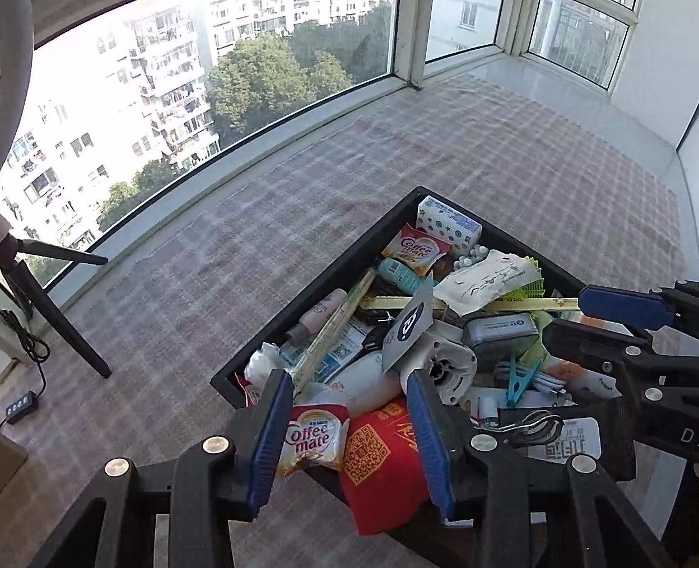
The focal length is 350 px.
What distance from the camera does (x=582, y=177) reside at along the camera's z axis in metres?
0.524

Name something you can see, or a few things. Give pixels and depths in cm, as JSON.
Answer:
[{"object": "Coffee mate sachet", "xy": [314, 440], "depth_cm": 22.9}, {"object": "tripod", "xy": [59, 322], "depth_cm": 24.8}, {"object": "black tray", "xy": [322, 278], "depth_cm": 32.3}, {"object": "red packet", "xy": [384, 468], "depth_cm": 20.9}]

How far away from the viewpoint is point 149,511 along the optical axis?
0.061 meters

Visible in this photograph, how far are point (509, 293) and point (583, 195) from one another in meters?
0.379

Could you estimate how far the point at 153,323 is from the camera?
34.1 centimetres

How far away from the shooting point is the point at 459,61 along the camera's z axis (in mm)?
811

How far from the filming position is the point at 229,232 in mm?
418

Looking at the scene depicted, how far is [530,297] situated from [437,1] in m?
0.787

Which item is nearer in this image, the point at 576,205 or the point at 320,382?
the point at 320,382

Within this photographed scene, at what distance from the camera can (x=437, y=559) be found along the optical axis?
21.1cm

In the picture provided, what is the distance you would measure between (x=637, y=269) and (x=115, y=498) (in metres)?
0.615

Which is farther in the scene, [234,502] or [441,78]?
[441,78]

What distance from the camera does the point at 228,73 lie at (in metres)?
0.404

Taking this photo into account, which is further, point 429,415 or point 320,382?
point 320,382

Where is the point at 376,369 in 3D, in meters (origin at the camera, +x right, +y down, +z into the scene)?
(0.023, 0.073, 0.285)

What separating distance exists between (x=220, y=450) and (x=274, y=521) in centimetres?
22.9

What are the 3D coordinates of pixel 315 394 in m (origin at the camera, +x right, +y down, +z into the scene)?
(-0.027, 0.085, 0.256)

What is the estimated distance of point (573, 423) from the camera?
8.74 inches
